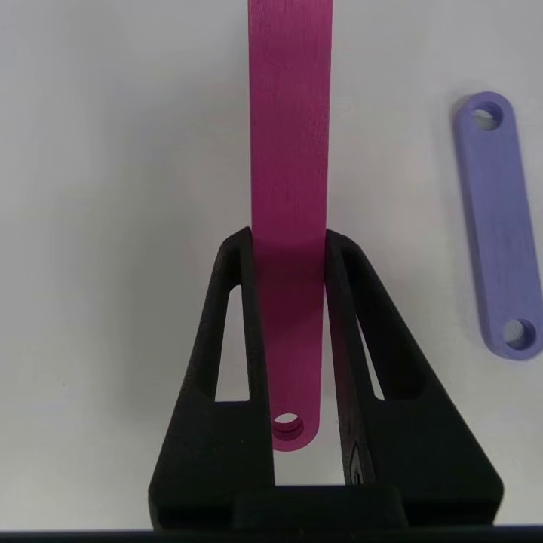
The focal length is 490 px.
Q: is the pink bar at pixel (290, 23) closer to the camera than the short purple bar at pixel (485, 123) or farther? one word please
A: Closer.
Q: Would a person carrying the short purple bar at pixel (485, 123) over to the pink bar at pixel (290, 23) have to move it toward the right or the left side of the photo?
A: Left.
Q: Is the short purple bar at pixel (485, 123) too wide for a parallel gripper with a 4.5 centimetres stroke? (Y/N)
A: N.
